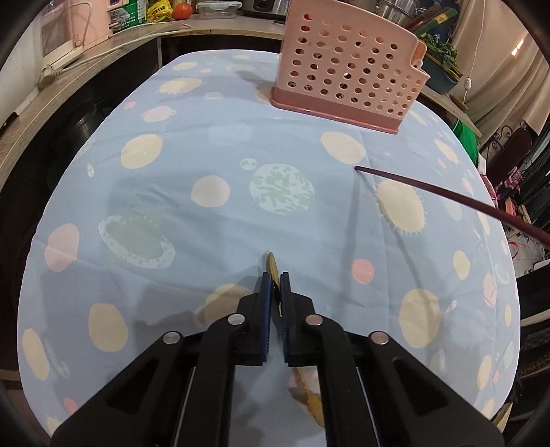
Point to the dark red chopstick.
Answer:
(431,188)

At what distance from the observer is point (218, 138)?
18.1 centimetres

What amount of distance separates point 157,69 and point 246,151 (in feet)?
1.640

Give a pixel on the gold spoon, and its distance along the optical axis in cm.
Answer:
(272, 263), 13.0 cm

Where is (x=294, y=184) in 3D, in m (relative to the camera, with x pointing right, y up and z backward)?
(0.015, 0.031, -0.168)

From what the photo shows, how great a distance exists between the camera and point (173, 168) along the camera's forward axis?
0.157 m

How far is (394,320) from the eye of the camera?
0.126 m

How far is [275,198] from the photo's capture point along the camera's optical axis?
6.24 inches

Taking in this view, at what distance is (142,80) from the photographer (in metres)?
0.379

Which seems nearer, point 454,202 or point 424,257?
point 424,257

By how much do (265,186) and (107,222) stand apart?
5.13 inches

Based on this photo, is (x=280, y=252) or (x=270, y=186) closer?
(x=280, y=252)

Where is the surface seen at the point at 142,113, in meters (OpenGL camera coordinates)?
(-0.156, 0.128, -0.188)

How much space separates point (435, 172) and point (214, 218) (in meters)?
0.278

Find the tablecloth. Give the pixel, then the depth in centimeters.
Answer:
[171,164], 15.8 centimeters

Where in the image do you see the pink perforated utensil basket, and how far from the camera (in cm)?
(347, 65), 16.7 cm

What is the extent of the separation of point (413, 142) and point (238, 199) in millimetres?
269

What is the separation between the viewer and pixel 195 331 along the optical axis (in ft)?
0.347

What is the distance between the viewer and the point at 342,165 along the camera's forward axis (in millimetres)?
188

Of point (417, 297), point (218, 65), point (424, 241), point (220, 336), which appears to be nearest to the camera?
point (220, 336)

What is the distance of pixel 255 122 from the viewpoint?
0.200 metres
